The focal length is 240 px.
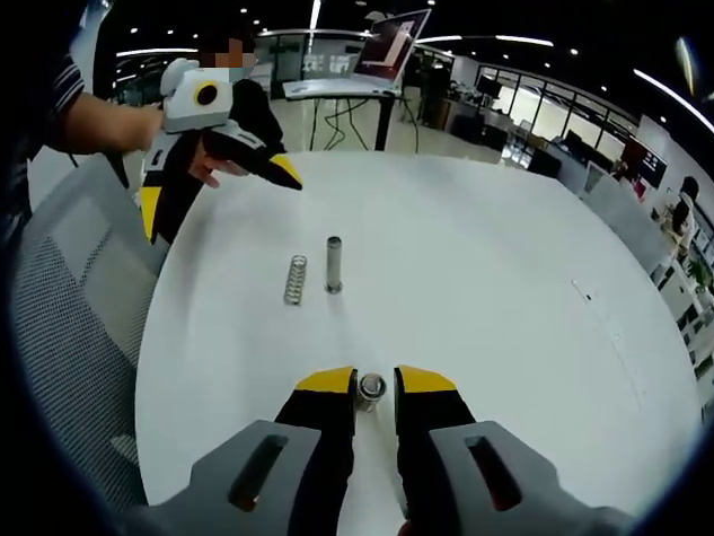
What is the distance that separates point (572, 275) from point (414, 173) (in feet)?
1.21

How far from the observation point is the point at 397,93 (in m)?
0.43

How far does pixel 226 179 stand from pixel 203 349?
1.104ft

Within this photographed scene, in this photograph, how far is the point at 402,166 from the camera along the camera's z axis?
1.561 feet

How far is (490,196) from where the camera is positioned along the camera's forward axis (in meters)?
0.43

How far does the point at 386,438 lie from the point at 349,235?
22.5cm

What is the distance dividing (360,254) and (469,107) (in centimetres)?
483.0

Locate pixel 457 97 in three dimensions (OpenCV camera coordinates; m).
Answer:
(1.858, -3.228, 3.381)

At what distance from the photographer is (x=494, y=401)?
0.513 ft

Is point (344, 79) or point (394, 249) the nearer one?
point (394, 249)

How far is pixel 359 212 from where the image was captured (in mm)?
328

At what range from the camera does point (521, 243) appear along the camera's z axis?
1.073 feet

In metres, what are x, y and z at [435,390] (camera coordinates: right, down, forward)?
(0.030, 0.047, 0.080)

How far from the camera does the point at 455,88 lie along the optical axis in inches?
129.53

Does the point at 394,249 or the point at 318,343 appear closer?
the point at 318,343

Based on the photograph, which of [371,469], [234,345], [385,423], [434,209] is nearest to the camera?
[371,469]

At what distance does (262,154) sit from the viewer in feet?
0.71

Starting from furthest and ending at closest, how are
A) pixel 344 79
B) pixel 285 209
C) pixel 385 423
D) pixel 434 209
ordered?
1. pixel 344 79
2. pixel 434 209
3. pixel 285 209
4. pixel 385 423

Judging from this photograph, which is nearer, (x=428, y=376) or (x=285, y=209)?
(x=428, y=376)

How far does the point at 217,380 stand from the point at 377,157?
20.07 inches

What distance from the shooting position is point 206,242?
0.859 ft

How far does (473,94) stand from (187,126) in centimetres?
508.5

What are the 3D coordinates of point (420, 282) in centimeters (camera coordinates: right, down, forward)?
(6.7, 1.6, 24.7)
